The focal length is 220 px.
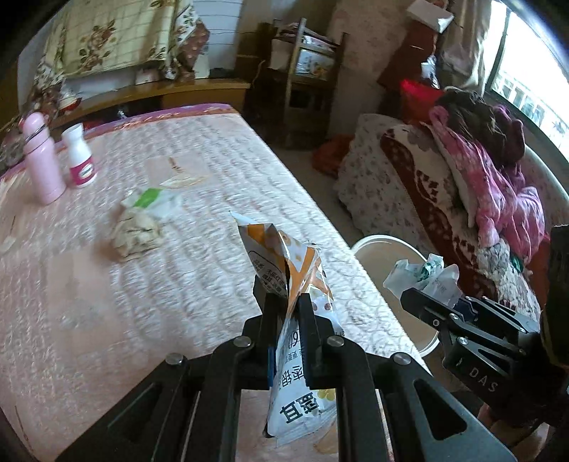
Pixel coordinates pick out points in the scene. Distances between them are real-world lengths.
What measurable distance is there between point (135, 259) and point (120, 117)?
1280 millimetres

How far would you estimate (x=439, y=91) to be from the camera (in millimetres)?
547

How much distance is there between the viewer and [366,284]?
0.24 m

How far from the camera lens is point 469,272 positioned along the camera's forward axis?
45.2 centimetres

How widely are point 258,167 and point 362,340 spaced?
0.984 feet

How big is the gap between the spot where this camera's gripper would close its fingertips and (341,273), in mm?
132

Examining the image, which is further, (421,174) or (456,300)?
(421,174)

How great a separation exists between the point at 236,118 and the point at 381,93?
4.252 feet

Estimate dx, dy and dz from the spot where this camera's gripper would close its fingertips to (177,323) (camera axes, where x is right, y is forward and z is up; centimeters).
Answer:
(-9.5, 3.9, -3.6)

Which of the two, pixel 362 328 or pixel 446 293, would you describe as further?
pixel 362 328

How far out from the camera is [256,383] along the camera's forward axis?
0.07m

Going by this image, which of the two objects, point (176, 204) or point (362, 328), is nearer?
point (362, 328)

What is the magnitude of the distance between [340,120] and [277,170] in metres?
1.26

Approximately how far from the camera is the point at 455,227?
0.50m

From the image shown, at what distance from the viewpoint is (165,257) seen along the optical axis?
20.9 centimetres

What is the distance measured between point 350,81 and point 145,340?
5.364 ft

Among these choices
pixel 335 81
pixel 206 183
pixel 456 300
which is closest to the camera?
pixel 456 300

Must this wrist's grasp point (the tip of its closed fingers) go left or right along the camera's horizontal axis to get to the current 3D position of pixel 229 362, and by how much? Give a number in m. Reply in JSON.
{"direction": "left", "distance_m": 0.018}

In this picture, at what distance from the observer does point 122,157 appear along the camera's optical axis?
1.007 feet

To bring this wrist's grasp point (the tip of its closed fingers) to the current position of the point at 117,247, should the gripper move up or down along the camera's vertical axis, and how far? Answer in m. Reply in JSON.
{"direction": "up", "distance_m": 0.032}

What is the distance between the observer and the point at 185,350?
156 millimetres

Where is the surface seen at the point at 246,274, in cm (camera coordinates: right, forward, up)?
(-3.8, 21.8, -3.1)

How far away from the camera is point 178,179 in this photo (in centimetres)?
29.2

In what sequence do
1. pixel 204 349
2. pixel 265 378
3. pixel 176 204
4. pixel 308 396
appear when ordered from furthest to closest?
pixel 176 204 > pixel 204 349 > pixel 308 396 > pixel 265 378

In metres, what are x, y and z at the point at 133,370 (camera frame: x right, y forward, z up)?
(-0.129, 0.130, -0.108)

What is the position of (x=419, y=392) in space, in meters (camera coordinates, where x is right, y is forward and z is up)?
(0.046, 0.051, -0.051)

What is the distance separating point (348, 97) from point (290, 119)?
474mm
